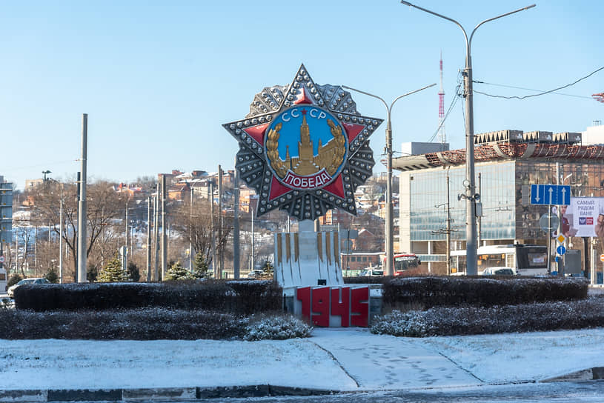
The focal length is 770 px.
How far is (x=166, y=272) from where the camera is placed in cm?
4894

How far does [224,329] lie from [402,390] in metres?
6.03

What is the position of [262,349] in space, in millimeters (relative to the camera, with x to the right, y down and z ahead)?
(-744, 2802, 14594)

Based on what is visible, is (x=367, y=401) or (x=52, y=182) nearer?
(x=367, y=401)

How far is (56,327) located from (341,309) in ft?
24.5

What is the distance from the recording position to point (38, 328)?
1708 centimetres

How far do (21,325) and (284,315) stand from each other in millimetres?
6024

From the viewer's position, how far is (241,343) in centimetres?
1544

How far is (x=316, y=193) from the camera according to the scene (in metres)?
25.7

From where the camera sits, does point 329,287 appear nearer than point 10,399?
No

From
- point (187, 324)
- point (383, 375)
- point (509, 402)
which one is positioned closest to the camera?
point (509, 402)

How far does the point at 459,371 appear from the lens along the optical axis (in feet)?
42.8

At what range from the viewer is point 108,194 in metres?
69.9

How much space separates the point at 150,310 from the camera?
19.0 meters

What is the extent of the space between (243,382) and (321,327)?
8860 millimetres

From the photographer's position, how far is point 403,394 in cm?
1148

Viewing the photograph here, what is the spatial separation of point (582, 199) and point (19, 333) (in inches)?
2010

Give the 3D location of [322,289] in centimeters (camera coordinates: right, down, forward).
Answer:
(54, 238, 2083)

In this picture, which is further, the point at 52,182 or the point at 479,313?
the point at 52,182

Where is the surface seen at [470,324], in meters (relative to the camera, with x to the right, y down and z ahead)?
(3.79, 2.77, 17.27)

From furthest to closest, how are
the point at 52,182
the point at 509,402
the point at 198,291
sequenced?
1. the point at 52,182
2. the point at 198,291
3. the point at 509,402

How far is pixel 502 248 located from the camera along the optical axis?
68.8 meters

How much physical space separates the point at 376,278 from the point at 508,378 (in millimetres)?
13706
